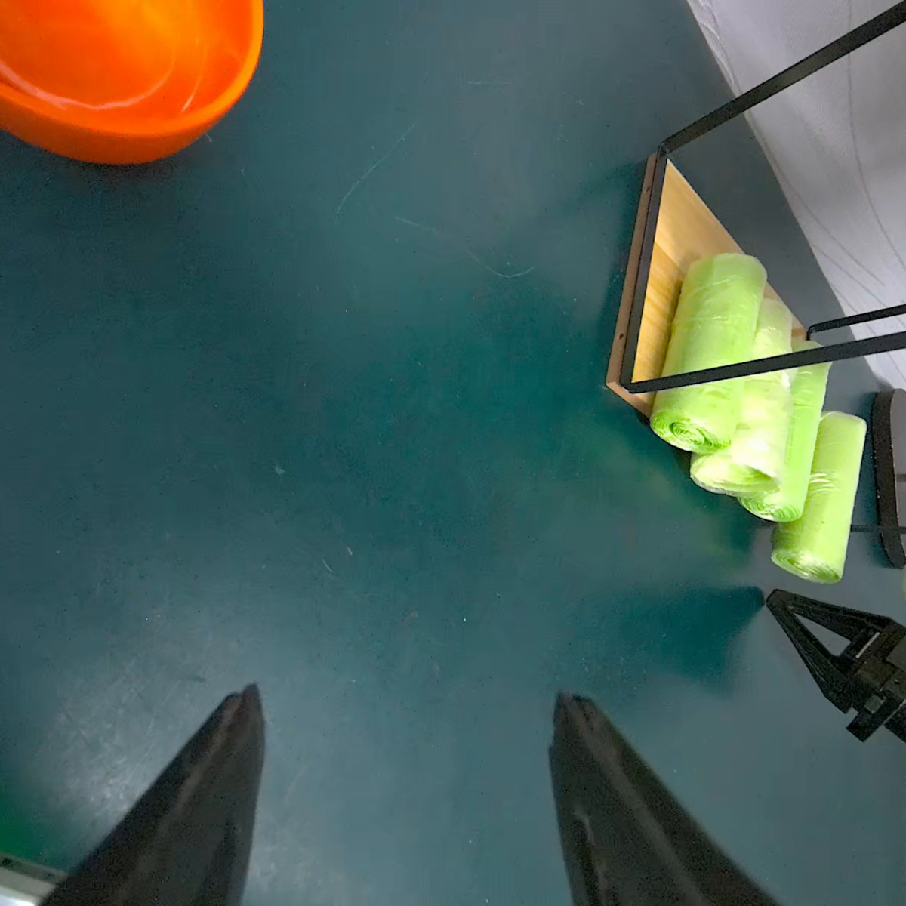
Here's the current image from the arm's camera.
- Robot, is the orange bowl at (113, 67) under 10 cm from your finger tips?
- no
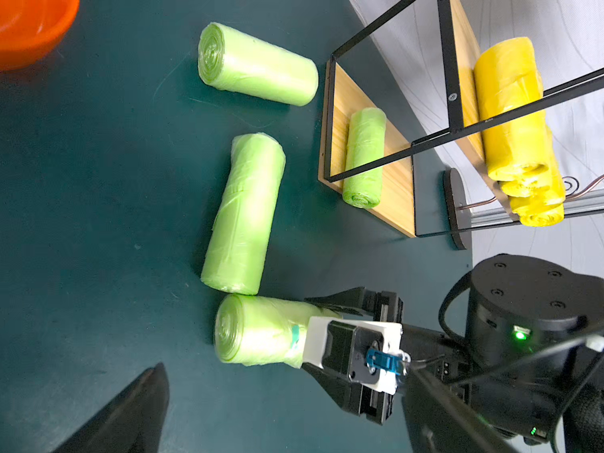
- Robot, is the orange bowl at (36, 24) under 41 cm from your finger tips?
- yes
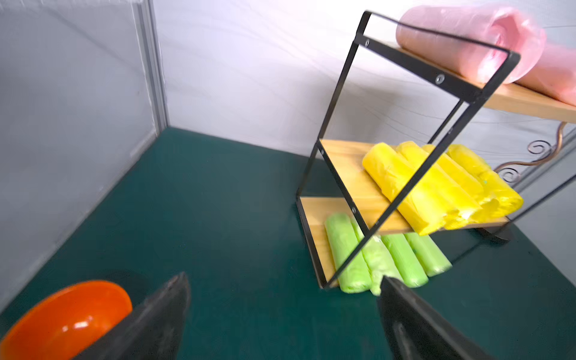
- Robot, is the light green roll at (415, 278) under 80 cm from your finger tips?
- yes
